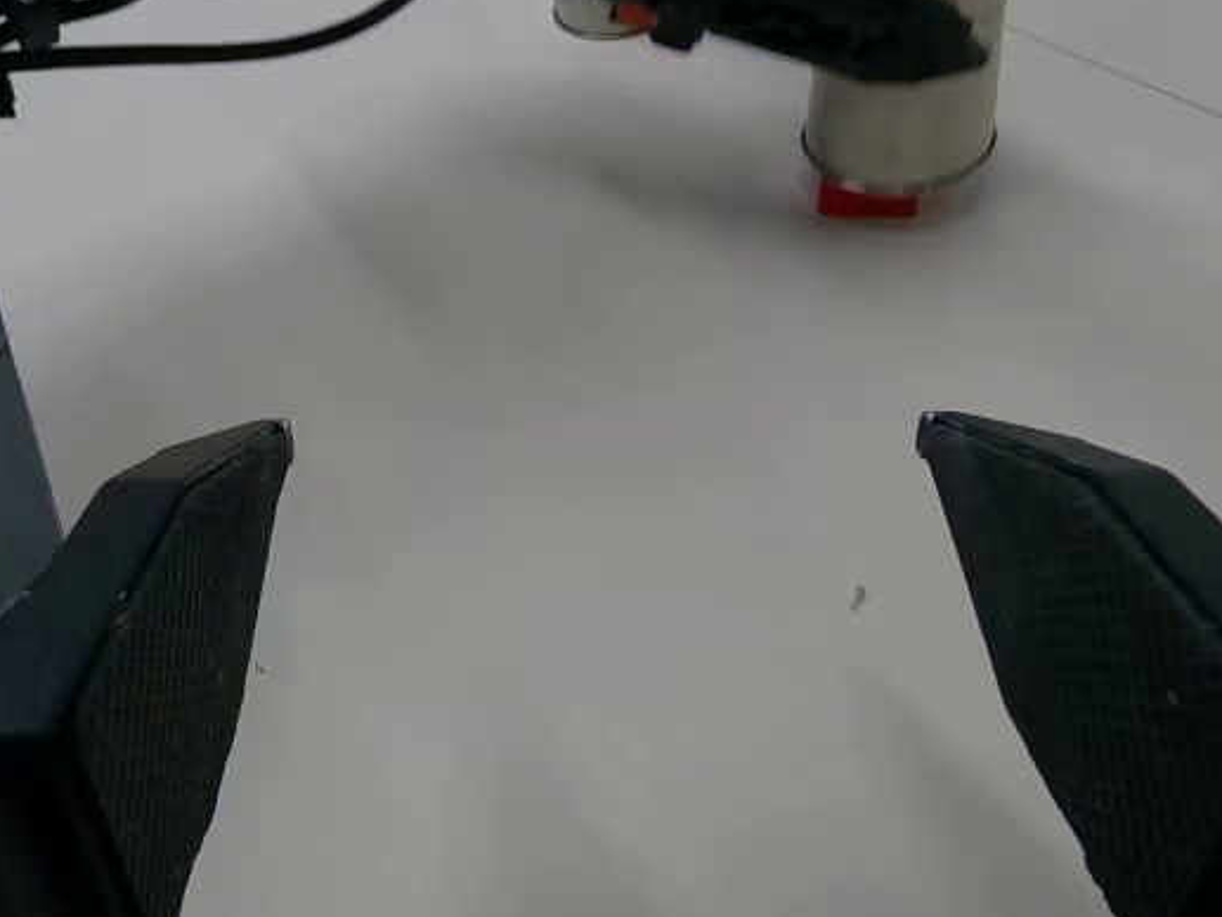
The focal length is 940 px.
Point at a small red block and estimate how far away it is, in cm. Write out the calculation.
Location: (861, 199)
Opposite edges: (819, 196), (918, 203)
Size in pixels = sqrt((918 - 819)^2 + (203 - 196)^2) = 99 px
Physical size: about 3.0 cm
Distance from the camera = focal length * physical size / size in pixels = 940 * 3.0 / 99 = 28.5 cm
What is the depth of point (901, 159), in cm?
27.4
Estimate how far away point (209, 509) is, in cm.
7.9
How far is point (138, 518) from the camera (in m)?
0.073
